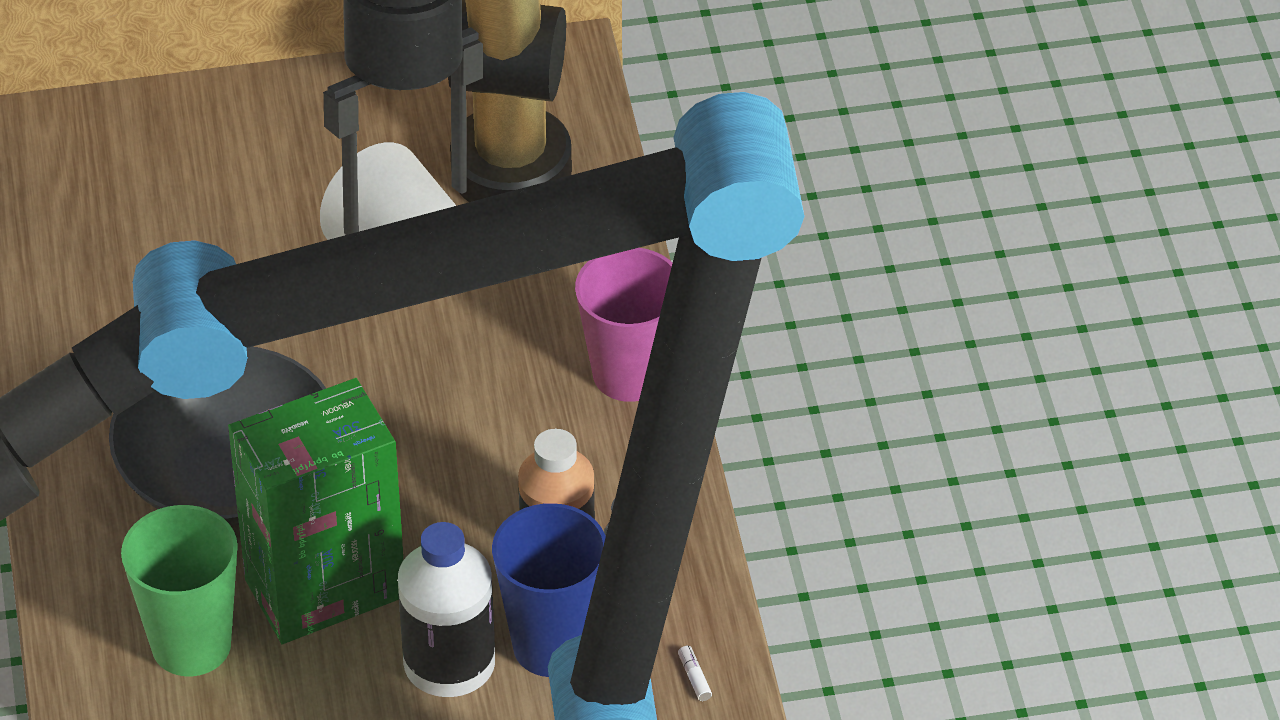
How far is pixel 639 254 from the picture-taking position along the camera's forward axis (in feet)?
10.89

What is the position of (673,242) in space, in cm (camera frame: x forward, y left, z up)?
(463.5, -3.5, 12.2)

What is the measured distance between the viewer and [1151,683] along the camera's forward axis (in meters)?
4.25

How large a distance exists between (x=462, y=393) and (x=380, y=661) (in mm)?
259

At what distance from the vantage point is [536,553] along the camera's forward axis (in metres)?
3.17

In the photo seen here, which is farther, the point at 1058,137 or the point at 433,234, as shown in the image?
the point at 1058,137

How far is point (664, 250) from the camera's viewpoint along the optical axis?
135.87 inches

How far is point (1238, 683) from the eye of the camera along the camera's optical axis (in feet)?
13.95

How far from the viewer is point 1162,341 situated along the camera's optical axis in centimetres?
454.2

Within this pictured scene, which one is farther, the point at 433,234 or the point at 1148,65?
the point at 1148,65

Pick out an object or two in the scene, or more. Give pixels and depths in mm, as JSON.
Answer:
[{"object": "cup", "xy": [183, 585], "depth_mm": 3190}, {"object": "box", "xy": [318, 509], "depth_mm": 3108}]

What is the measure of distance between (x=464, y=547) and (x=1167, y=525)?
4.729ft

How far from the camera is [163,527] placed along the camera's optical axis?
123.96 inches

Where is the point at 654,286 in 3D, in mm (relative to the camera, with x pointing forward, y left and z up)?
(3335, -11, 55)

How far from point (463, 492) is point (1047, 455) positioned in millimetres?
1270

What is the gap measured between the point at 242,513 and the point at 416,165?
290mm

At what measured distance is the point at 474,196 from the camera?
11.384 ft

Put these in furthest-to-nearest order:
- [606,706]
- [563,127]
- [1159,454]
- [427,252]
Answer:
[1159,454] > [563,127] > [606,706] > [427,252]
